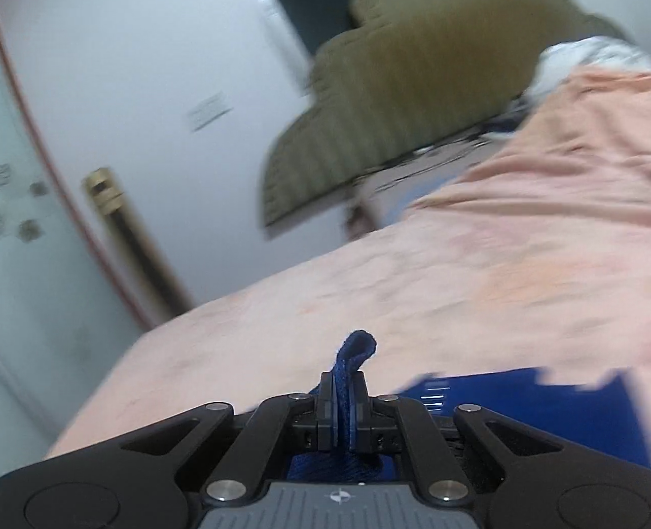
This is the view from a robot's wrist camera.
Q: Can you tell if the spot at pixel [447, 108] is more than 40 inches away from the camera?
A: Yes
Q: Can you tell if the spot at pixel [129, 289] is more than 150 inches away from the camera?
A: No
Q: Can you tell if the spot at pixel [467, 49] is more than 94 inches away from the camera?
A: No
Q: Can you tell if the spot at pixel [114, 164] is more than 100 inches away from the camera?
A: No
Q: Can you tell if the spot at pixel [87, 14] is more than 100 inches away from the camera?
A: No
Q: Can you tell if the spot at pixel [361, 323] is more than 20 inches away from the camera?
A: No
